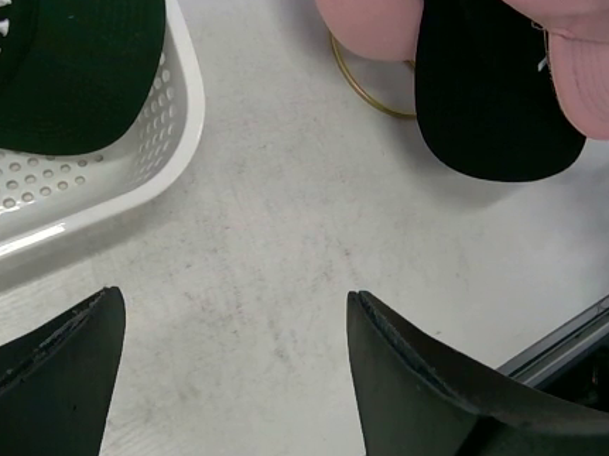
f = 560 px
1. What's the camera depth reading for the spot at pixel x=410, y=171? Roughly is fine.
513 mm
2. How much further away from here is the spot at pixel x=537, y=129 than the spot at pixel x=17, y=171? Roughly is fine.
81 mm
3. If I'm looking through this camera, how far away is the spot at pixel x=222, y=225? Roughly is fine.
415 mm
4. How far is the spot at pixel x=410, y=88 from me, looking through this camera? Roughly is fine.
531 mm
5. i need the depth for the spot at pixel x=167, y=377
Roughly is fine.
376 mm
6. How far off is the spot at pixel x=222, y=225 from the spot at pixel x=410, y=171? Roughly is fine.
191 mm
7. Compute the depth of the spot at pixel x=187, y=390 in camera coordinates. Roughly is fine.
381 mm
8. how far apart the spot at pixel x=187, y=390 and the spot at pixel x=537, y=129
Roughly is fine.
319 mm
